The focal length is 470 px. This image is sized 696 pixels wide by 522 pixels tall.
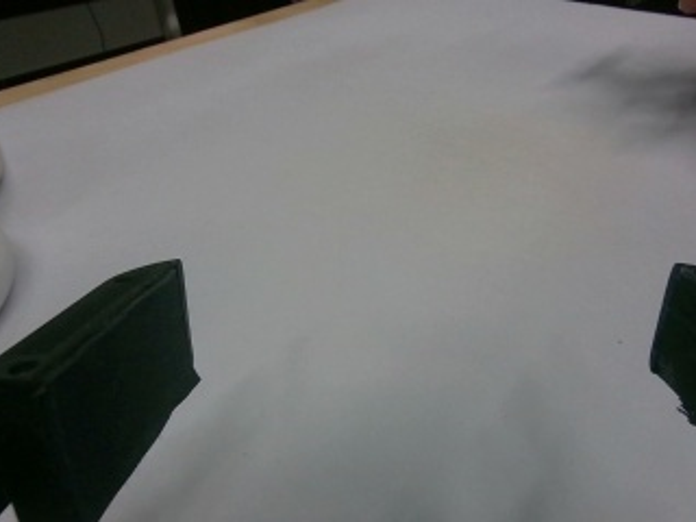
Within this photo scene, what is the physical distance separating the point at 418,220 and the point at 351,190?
0.151 feet

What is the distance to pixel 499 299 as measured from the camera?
200 mm

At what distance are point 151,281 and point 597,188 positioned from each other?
25.2cm

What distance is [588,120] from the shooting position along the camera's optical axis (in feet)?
1.051

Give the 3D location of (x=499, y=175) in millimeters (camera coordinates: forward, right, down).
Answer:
(274, 89, -51)

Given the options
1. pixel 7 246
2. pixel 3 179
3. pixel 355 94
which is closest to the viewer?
pixel 7 246

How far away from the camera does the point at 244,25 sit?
20.98 inches

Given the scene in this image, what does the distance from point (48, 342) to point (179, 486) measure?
0.335 ft

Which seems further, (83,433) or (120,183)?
(120,183)

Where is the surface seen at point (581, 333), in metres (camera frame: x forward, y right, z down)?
(0.184, 0.094, 0.029)

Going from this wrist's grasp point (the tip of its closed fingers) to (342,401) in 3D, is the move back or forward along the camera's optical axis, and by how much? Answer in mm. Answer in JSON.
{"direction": "forward", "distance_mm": 55}

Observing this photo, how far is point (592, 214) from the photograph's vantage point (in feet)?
0.791

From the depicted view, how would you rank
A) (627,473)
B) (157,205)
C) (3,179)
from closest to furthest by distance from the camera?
(627,473)
(157,205)
(3,179)

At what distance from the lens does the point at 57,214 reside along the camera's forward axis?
264mm

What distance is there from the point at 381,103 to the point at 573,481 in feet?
0.940

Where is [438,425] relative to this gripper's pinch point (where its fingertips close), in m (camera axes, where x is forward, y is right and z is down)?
(0.046, 0.014, 0.048)

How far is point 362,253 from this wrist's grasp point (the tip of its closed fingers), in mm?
115

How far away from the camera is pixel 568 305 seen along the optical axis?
7.69 inches

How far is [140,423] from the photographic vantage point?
0.255 ft

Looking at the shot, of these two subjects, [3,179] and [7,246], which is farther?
[3,179]

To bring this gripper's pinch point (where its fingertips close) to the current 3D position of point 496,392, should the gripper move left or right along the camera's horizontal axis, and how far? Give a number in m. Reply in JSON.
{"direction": "right", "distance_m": 0.037}

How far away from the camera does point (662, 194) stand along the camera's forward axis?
0.251 meters

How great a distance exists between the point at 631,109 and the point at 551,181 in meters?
0.127

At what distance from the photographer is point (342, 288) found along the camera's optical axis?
0.210m

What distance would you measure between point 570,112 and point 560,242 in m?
0.155

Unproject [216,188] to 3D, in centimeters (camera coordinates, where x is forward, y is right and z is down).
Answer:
(27.6, -7.5, -4.2)

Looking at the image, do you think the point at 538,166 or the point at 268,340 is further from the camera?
the point at 538,166
